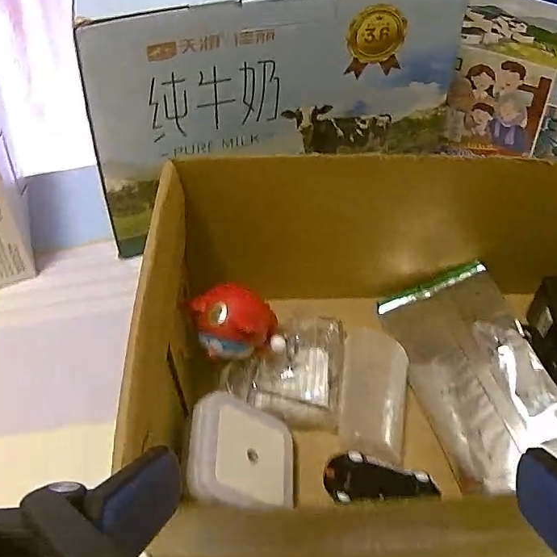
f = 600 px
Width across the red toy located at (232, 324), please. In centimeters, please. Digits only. 4.5
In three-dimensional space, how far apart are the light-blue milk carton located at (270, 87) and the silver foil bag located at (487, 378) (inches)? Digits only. 9.3
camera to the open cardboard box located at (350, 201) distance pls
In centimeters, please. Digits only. 37.0
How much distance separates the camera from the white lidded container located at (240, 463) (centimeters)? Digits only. 30.1
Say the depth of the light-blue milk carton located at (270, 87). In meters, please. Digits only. 0.387
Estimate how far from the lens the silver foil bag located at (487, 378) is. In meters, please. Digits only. 0.352
